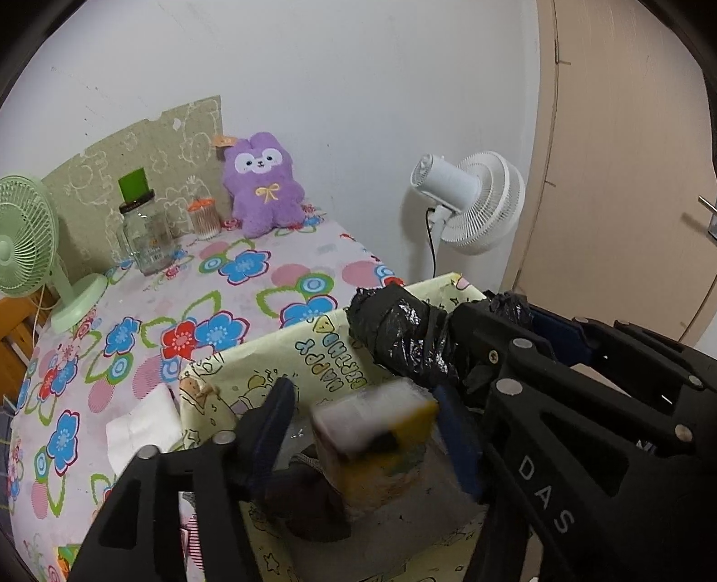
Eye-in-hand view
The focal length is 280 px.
Operator: Ranking pixel <212, 496> and pixel <580, 357> by distance from the camera, which comes out farther?
Robot: The farther one is pixel <580, 357>.
Operator: Okay, how far behind pixel <571, 349> does pixel <471, 209> sit?
Robot: Pixel <471, 209> is 526 mm farther back.
Operator: Quick one: how much further out is pixel <449, 133> than pixel <481, 455>?
Robot: Looks like 643 mm.
Operator: Estimate the true distance between pixel <571, 349> and pixel <520, 274>.
Robot: My estimate is 1209 mm.
Operator: What depth would a depth sensor at the camera report for pixel <520, 274>?
Robot: About 1110 mm from the camera.
Operator: How distant is pixel <481, 455> from pixel <580, 357>?
Robot: Approximately 68 mm.
